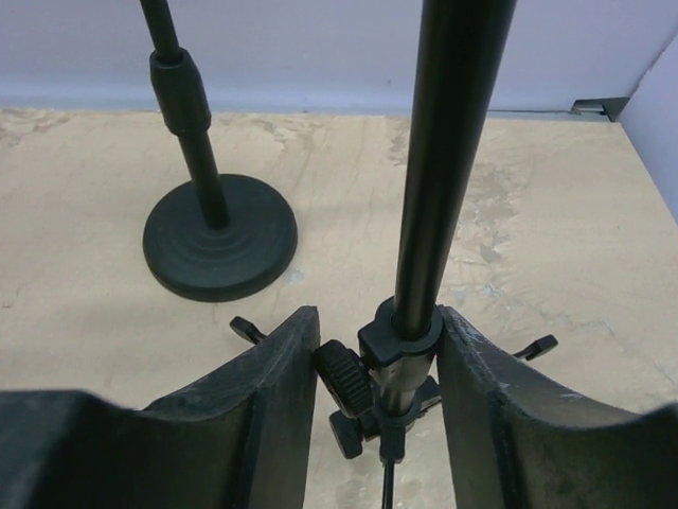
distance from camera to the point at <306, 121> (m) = 0.435
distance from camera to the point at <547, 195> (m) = 0.393
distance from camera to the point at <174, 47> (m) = 0.226
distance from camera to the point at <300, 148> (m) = 0.414
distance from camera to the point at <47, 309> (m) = 0.319
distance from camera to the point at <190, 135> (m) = 0.261
